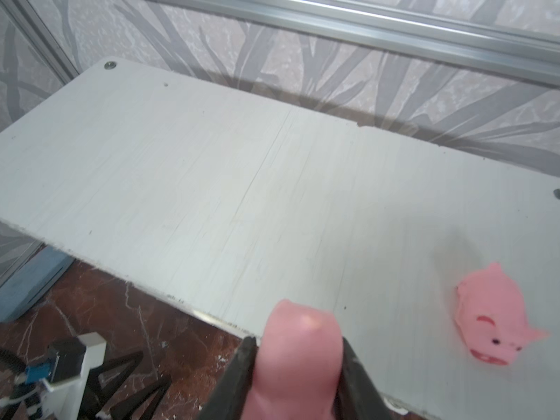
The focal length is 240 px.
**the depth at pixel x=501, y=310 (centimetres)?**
The image puts pixel x=501, y=310 at a depth of 11.9 cm.

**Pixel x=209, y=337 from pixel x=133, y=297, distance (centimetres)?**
Pixel x=209, y=337 and pixel x=133, y=297 are 18.2 cm apart.

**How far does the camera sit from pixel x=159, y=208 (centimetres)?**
The camera sees pixel x=159, y=208 at a depth of 18.8 cm.

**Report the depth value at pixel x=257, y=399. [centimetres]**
Pixel x=257, y=399 sits 7.2 cm from the camera.

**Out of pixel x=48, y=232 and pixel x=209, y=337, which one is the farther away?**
Of the two, pixel x=48, y=232 and pixel x=209, y=337, the farther is pixel x=209, y=337.

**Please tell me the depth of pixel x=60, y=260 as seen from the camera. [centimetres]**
Pixel x=60, y=260 sits 51.0 cm from the camera.

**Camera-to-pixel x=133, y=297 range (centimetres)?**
Pixel x=133, y=297 has a depth from the camera of 50.0 cm.

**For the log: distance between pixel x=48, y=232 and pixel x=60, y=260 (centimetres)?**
The distance of pixel x=48, y=232 from pixel x=60, y=260 is about 44.5 cm.

